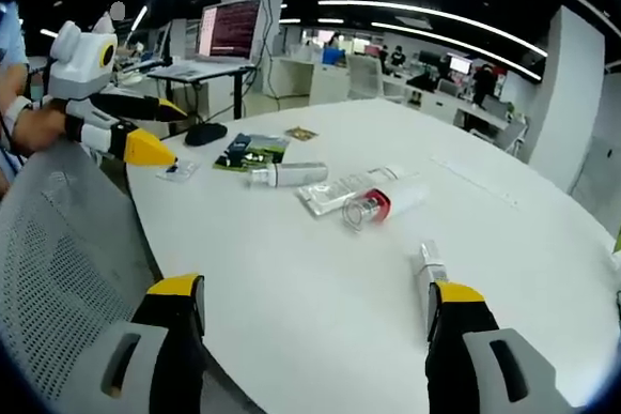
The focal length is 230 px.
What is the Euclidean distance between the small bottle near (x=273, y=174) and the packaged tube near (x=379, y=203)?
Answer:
Roughly 153 mm.
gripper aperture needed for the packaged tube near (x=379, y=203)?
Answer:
Roughly 43 mm.
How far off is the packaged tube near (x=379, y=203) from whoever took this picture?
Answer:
Roughly 277 mm.
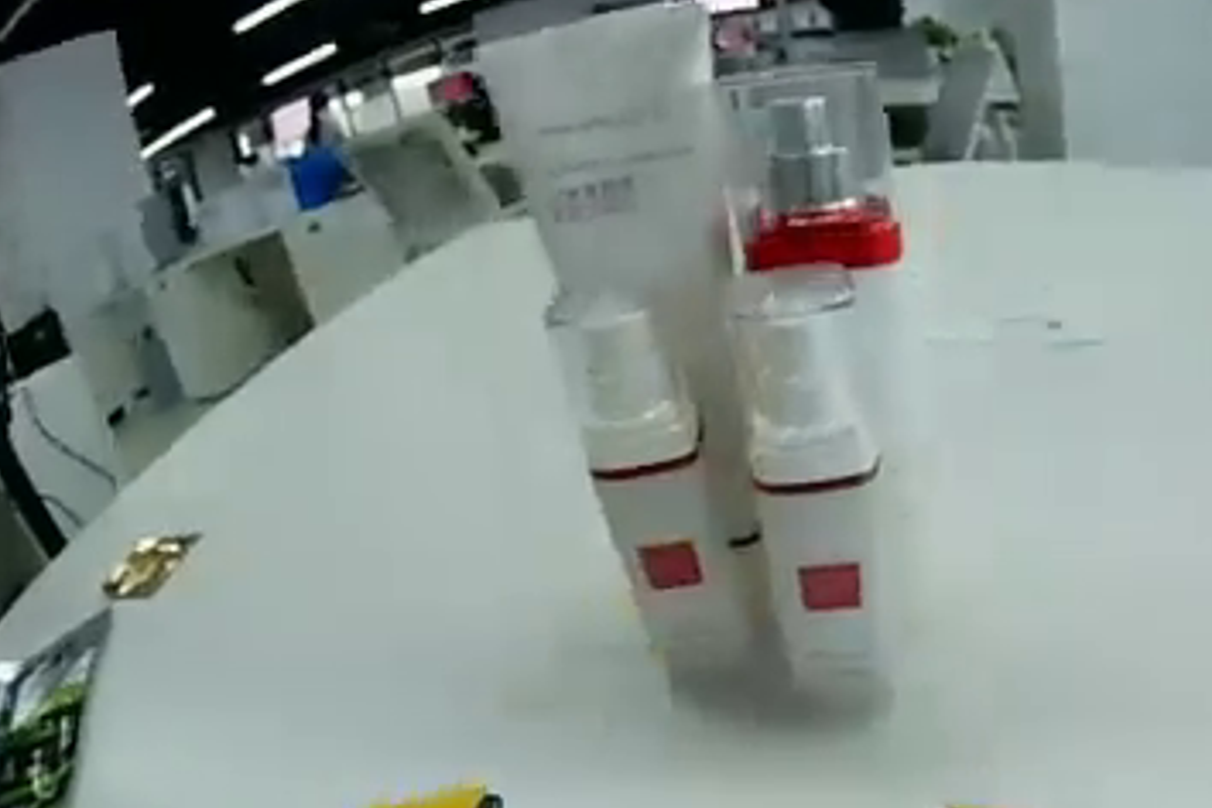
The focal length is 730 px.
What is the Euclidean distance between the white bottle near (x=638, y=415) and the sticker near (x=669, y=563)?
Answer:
Roughly 40 mm.
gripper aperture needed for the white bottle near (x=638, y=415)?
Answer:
Roughly 26 mm.
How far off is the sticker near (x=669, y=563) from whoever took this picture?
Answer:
Roughly 184 mm.
